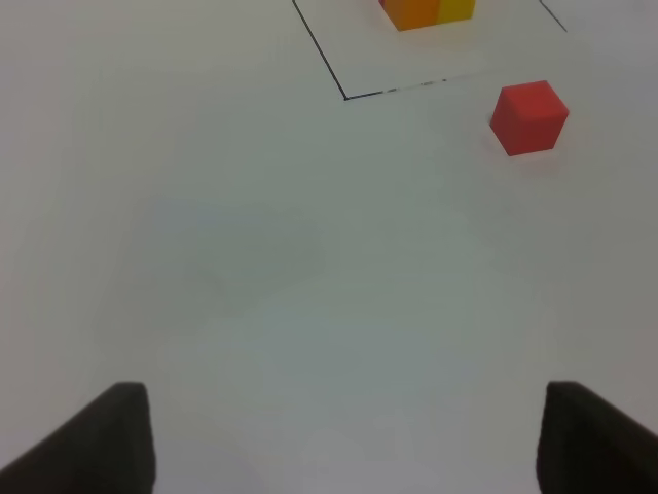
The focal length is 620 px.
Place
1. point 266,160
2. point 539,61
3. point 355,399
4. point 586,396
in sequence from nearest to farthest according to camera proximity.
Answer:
point 586,396 → point 355,399 → point 266,160 → point 539,61

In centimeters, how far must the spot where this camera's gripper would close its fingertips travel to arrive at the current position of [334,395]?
25.4

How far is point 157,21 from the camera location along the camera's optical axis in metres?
0.59

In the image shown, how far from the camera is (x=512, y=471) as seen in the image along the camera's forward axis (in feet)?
1.14

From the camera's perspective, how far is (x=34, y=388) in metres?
0.37

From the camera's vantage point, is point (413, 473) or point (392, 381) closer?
point (413, 473)

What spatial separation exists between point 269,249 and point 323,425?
0.13 metres

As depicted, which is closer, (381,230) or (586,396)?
(586,396)

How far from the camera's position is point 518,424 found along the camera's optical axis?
14.35 inches

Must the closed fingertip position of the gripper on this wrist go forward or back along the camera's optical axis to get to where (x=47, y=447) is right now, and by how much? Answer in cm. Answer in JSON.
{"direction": "back", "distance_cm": 3.1}

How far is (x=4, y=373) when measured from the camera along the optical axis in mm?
373

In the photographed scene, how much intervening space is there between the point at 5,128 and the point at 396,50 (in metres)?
0.34

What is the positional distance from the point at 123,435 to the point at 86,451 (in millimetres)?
13

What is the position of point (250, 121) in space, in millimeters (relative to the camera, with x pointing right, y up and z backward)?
(-70, 106, -515)

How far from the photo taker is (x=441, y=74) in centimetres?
56.2

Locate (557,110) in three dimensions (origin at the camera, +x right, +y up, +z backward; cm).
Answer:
(16.8, 10.6, -47.5)

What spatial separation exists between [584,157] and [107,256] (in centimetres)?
37.0

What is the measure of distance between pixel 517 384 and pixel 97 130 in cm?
37.0

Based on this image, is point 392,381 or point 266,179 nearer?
point 392,381

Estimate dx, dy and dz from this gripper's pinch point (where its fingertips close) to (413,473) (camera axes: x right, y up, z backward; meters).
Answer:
(0.040, -0.092, -0.221)

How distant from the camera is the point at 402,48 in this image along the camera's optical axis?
0.58 meters

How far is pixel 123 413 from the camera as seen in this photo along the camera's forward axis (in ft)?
0.35

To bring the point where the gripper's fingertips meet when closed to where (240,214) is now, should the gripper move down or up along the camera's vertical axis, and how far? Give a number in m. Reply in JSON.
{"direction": "up", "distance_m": 0.057}

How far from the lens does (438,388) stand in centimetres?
37.7

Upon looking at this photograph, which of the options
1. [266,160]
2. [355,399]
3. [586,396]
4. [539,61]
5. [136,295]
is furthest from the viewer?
[539,61]

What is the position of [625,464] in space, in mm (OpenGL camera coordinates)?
(43, -31, -93)

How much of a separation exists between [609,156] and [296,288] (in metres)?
0.28
